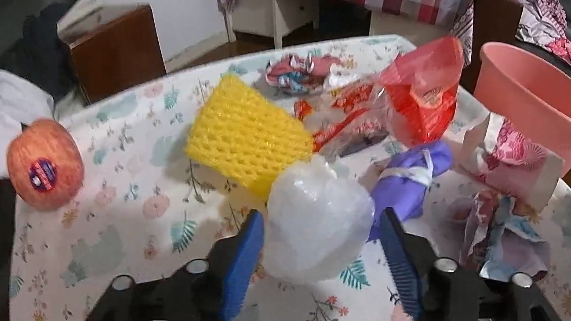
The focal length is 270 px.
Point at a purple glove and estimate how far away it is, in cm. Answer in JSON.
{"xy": [408, 182], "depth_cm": 16.4}
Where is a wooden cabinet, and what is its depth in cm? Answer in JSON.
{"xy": [114, 46], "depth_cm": 35.1}
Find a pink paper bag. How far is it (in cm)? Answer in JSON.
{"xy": [509, 164], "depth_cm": 18.1}
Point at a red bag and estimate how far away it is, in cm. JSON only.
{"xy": [421, 99], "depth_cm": 23.0}
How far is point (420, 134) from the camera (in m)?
0.219
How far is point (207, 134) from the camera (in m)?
0.140
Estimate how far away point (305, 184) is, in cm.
12.0
